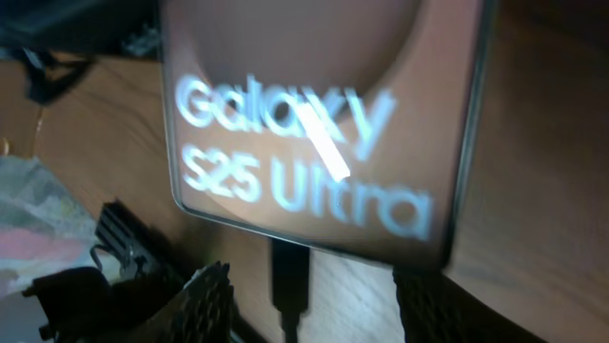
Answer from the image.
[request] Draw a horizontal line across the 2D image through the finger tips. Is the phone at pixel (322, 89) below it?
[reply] No.
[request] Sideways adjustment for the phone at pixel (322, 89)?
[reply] 0.5 cm right, more or less.
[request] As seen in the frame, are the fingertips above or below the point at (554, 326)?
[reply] In the frame, the fingertips are above the point at (554, 326).
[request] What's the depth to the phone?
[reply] Maybe 6.4 cm.
